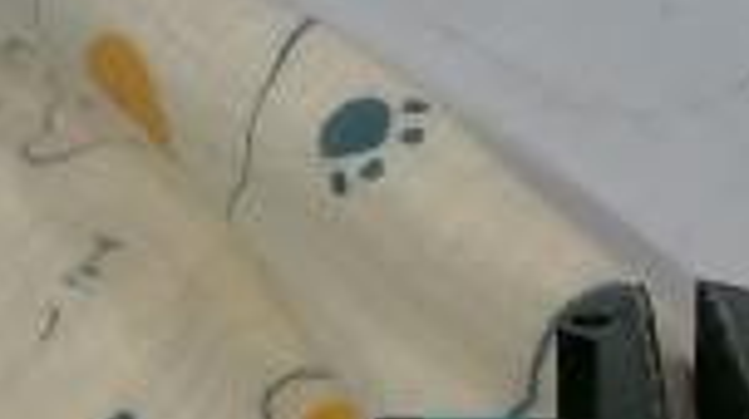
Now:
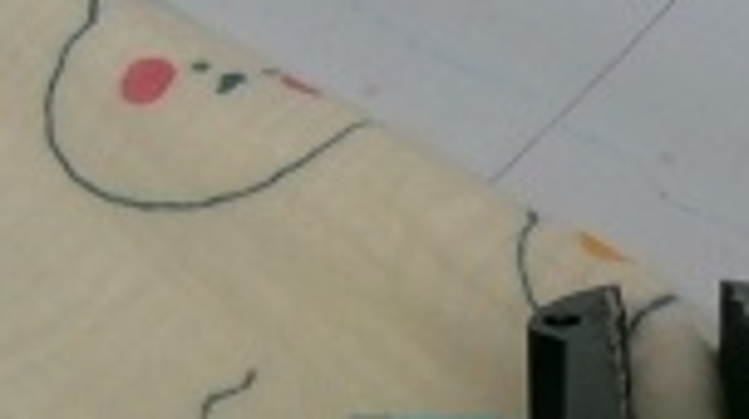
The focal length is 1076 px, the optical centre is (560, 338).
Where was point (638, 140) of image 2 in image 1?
out of view
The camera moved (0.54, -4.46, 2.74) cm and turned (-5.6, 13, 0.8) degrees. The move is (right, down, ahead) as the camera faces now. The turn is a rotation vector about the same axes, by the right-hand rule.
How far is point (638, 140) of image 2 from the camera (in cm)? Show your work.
Match in image 1: out of view, so can't triangulate
Estimated depth ≈ 15.3 cm
